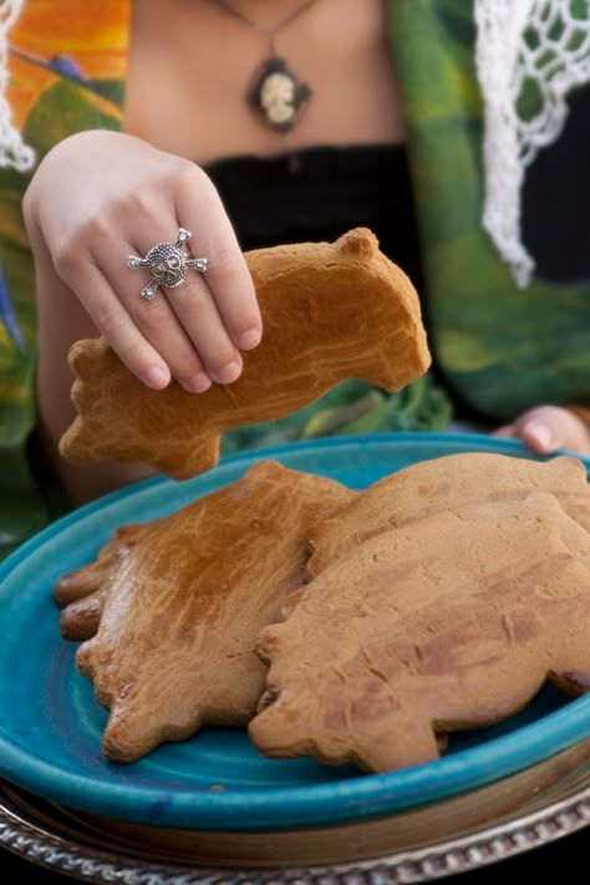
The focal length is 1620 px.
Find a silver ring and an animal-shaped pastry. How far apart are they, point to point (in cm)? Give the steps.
Silver ring: at (167, 264), depth ≈ 62.6 cm
Animal-shaped pastry: at (276, 375), depth ≈ 66.3 cm
Offset across the image ≈ 5.9 cm
Depth offset = 66.3 − 62.6 = 3.7 cm
Straight-line distance = √(offset across the image² + depth offset²) = √(5.9² + 3.7²) = 7.0 cm
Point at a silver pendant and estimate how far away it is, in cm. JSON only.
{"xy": [278, 95], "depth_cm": 93.4}
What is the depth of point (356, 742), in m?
0.55
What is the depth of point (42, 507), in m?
0.91
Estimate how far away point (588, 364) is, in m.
0.95
